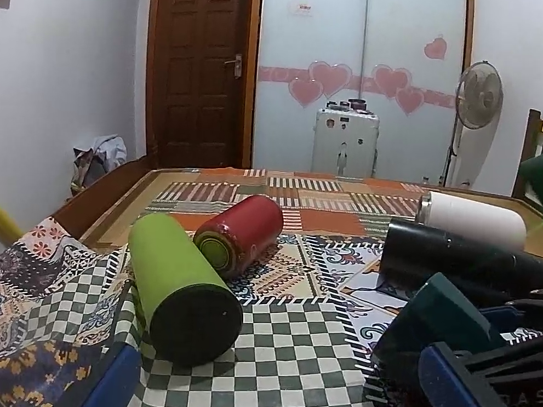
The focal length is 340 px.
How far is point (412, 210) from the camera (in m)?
1.145
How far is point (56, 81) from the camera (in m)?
1.323
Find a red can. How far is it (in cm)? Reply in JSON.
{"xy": [235, 238], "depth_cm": 30.9}
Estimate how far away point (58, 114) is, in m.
1.418
